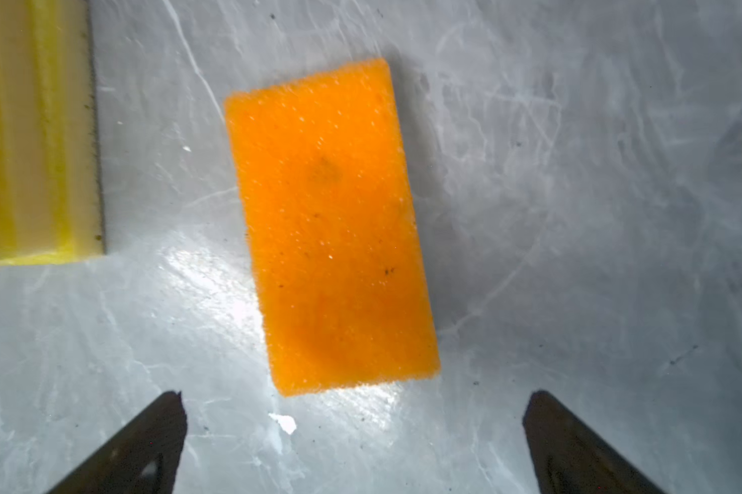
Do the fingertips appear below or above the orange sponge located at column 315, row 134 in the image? below
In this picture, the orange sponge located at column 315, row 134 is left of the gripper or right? left
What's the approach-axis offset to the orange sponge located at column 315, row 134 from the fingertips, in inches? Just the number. 2.7
